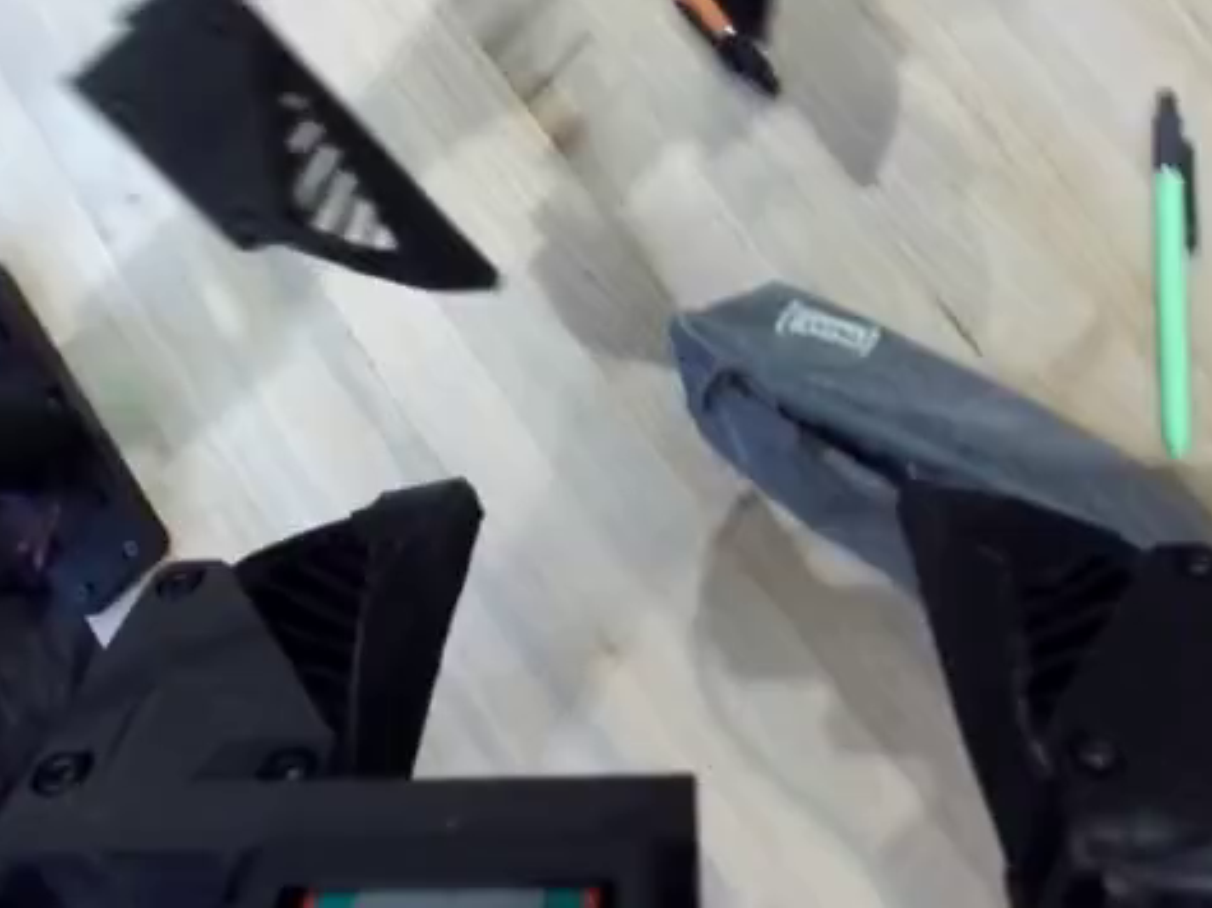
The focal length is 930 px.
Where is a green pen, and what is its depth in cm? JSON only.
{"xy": [1172, 246], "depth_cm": 36.2}
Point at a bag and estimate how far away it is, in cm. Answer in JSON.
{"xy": [927, 437], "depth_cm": 30.3}
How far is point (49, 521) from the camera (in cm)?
49.9
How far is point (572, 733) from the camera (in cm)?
43.4
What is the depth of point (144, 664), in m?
0.131
